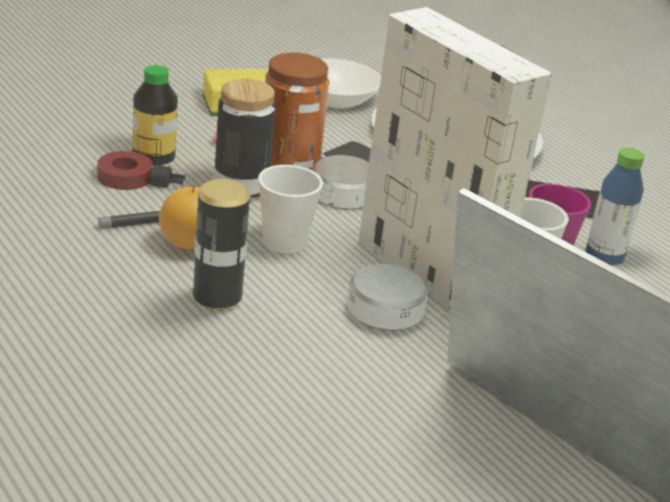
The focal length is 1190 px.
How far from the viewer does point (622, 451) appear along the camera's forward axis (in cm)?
108.5

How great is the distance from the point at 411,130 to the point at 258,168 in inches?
9.52

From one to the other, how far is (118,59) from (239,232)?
664 millimetres

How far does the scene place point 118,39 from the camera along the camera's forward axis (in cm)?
184.4

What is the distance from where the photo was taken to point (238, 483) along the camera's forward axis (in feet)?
3.431

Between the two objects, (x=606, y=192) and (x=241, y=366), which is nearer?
(x=241, y=366)

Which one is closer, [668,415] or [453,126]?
[668,415]

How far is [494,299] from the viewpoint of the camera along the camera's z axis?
3.656 ft

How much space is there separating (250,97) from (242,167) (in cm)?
8.9

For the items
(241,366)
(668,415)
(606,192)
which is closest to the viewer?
(668,415)

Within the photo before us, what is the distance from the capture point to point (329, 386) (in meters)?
1.174

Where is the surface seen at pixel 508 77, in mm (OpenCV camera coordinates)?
(168, -168, 1148)

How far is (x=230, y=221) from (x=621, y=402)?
16.63 inches

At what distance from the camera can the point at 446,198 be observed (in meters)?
1.263

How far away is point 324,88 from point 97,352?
47.6 centimetres

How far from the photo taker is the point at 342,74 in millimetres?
1776

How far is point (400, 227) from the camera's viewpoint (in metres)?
1.338

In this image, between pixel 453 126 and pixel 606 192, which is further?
pixel 606 192

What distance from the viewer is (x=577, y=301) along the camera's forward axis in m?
1.034

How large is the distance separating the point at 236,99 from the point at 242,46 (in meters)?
0.503

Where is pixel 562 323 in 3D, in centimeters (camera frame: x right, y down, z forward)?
(20.4, 6.5, 106.2)

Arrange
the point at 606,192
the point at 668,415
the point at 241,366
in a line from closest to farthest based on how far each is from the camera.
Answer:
1. the point at 668,415
2. the point at 241,366
3. the point at 606,192

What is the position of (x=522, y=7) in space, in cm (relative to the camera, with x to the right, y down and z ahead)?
(34.4, -44.5, 217.0)
